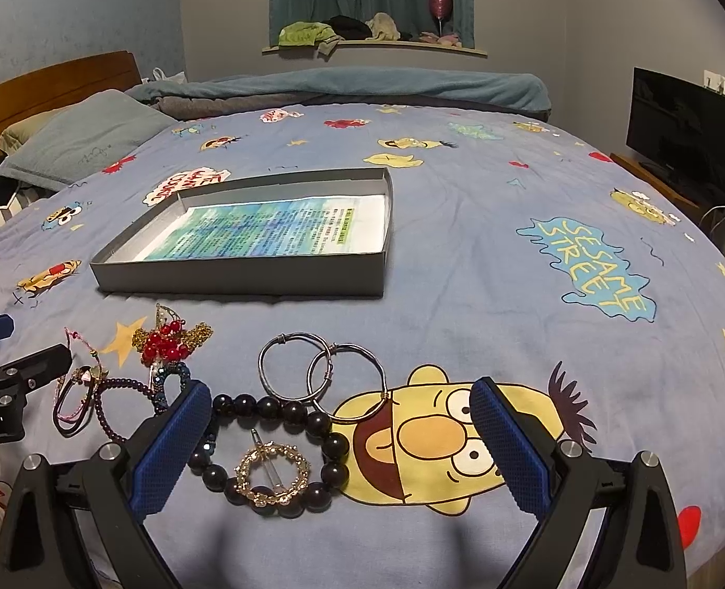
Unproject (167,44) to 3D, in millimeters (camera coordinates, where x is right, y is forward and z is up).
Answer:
(-1336, 1443, 1804)

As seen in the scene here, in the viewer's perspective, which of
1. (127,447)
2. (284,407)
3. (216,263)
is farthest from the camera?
(216,263)

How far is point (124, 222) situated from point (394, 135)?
0.567 meters

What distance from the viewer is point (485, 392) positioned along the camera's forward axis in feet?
0.331

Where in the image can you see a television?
(681, 130)

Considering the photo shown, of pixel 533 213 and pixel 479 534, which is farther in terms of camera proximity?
pixel 533 213

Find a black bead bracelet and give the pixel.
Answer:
(289, 412)

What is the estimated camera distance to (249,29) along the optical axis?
1.644 meters

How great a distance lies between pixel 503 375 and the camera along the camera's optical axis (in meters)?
0.180

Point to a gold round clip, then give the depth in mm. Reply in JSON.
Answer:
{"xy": [273, 475], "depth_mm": 149}

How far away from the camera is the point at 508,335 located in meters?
0.201

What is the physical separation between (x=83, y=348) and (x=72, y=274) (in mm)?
182

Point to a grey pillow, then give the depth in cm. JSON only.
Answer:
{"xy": [80, 140], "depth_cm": 63.7}

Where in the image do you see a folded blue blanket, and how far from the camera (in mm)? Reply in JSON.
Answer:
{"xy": [341, 88], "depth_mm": 1056}

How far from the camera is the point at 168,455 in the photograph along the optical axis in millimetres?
68

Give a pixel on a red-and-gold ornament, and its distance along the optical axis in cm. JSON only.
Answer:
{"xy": [169, 344], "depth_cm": 20.1}

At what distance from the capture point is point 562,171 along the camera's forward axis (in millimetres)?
489

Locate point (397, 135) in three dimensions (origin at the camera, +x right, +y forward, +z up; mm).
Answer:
(83, 651, 351)

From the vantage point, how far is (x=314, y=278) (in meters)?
0.224

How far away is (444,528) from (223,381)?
155mm

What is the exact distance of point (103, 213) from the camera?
422 mm

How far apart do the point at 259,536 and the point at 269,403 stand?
7.7 cm

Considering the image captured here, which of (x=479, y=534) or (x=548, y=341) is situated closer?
(x=479, y=534)
